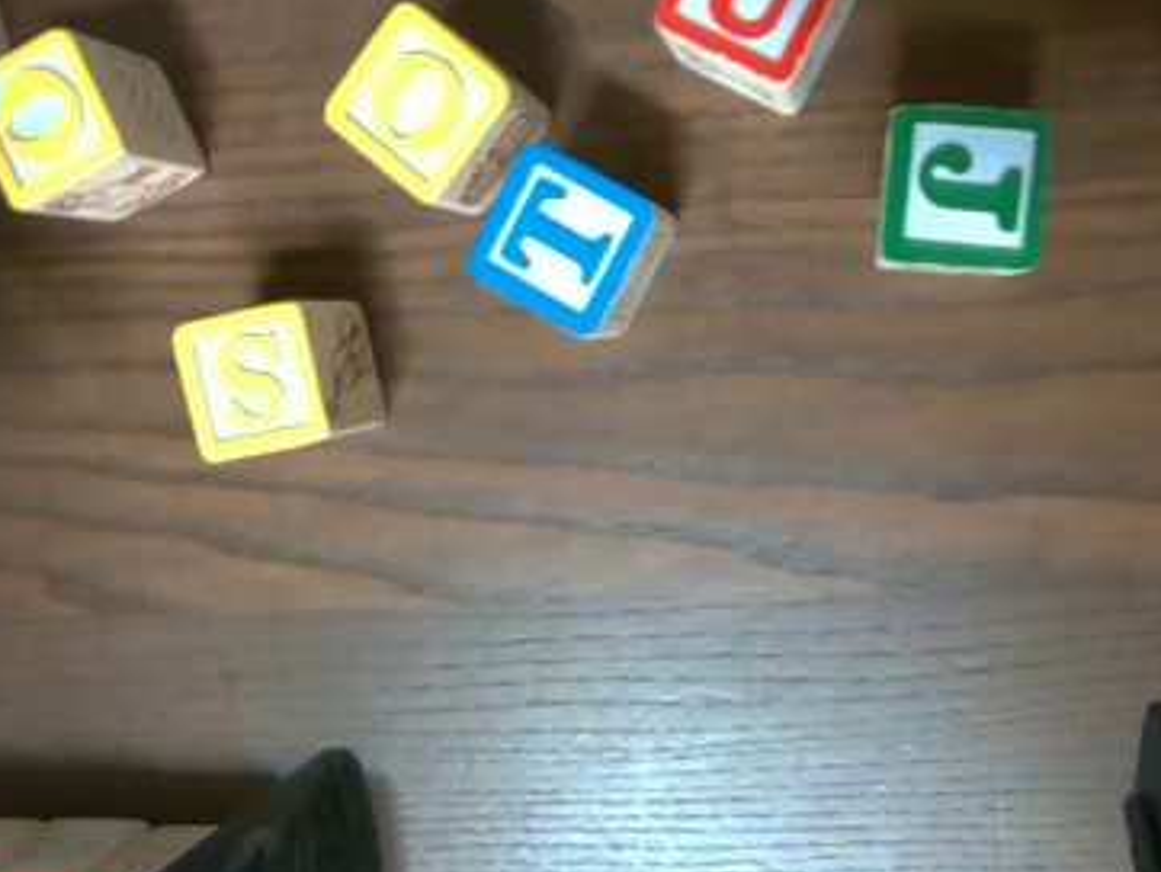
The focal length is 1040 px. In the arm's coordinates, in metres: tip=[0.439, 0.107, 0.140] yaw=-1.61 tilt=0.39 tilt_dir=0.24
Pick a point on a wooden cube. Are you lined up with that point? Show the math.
Wooden cube: at (72, 107)
Where the gripper would land: (794, 552)
Offset right in the image ≈ -0.150 m
Offset up in the image ≈ 0.096 m
Image right, in the arm's axes = (cos(yaw), sin(yaw)) = (cos(-1.61), sin(-1.61)) = (-0.039, -0.999)
Image up, in the arm's axes = (-sin(yaw), cos(yaw)) = (0.999, -0.039)
Move = offset right × image right + offset up × image up = -0.150 × (-0.039, -0.999) + 0.096 × (0.999, -0.039) = (0.102, 0.146) m
Target = tip + move = (0.439, 0.107) + (0.102, 0.146) = (0.541, 0.253) m
Length of the move = √(0.102² + 0.146²) = 0.178 m
Lined up (within 0.02 m)? 0.178 ≥ 0.02, so no
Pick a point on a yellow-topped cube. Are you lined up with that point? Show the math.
Yellow-topped cube: at (271, 360)
Where the gripper would land: (794, 552)
Offset right in the image ≈ -0.109 m
Offset up in the image ≈ 0.044 m
Image right, in the arm's axes = (cos(yaw), sin(yaw)) = (cos(-1.61), sin(-1.61)) = (-0.039, -0.999)
Image up, in the arm's axes = (-sin(yaw), cos(yaw)) = (0.999, -0.039)
Move = offset right × image right + offset up × image up = -0.109 × (-0.039, -0.999) + 0.044 × (0.999, -0.039) = (0.048, 0.107) m
Target = tip + move = (0.439, 0.107) + (0.048, 0.107) = (0.487, 0.214) m
Length of the move = √(0.048² + 0.107²) = 0.117 m
Lined up (within 0.02 m)? 0.117 ≥ 0.02, so no
